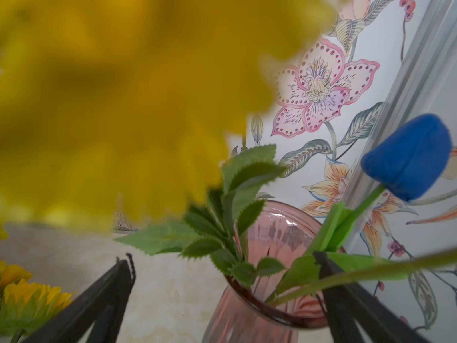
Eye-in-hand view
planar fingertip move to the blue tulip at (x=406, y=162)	Right 0.10m, then up 0.04m
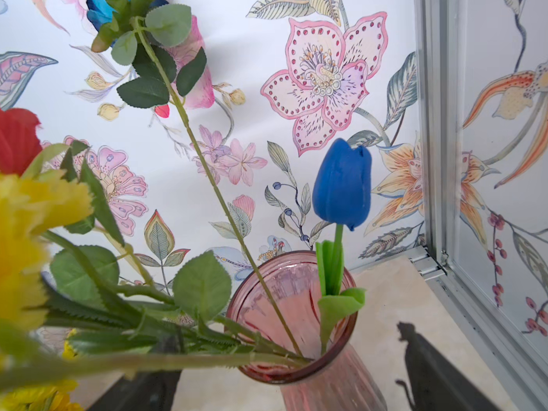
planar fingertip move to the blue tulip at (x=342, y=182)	Right 0.03m, then up 0.04m
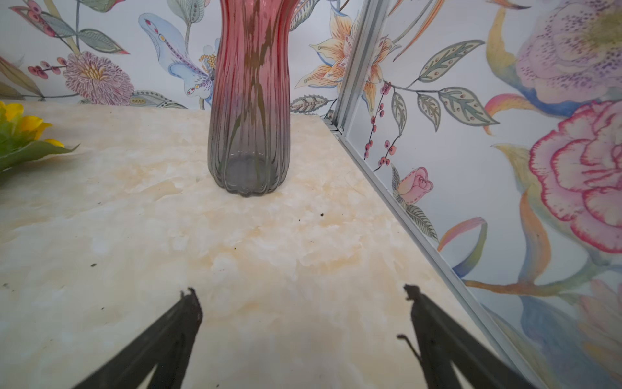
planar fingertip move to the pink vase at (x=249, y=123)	Left 0.06m, then up 0.04m
